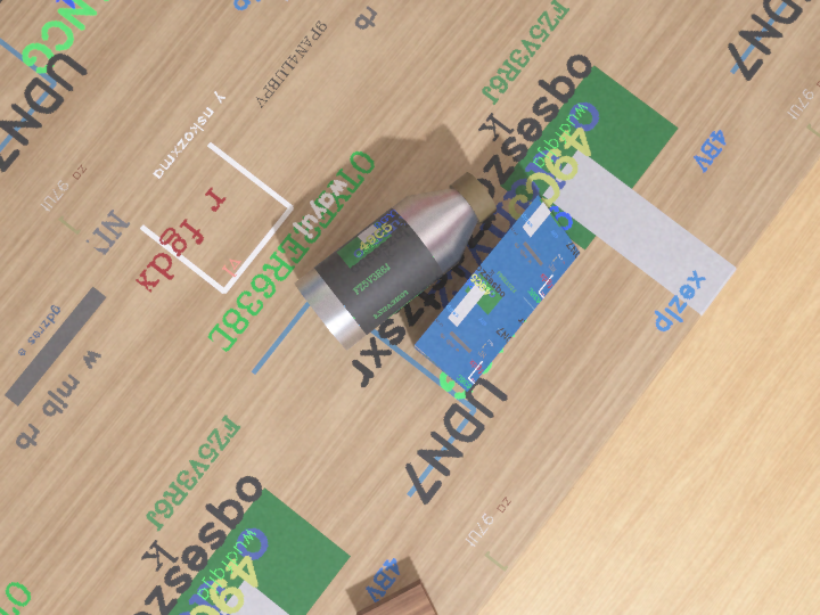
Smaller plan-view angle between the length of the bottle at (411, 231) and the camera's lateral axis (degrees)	38 degrees
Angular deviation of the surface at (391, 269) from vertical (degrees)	75 degrees
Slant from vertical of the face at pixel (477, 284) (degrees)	44 degrees
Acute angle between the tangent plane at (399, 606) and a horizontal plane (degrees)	0 degrees
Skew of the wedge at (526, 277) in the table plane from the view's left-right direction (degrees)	50 degrees
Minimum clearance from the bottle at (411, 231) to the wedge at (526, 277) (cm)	1.1 cm
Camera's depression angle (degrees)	85 degrees
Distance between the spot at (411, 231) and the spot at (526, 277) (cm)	8.2 cm
